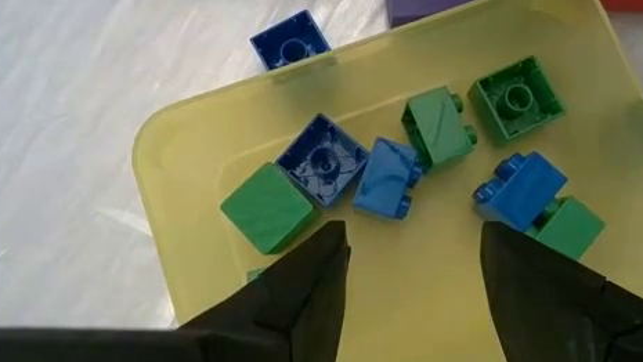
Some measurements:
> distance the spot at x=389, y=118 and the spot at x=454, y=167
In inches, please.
About 1.6 in
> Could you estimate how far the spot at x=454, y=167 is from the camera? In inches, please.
About 8.6 in
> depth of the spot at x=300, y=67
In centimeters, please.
About 16.4 cm
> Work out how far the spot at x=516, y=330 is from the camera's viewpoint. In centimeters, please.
About 8.1 cm
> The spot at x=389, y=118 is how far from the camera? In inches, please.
About 8.9 in
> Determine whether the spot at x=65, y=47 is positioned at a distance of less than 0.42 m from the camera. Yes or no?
Yes
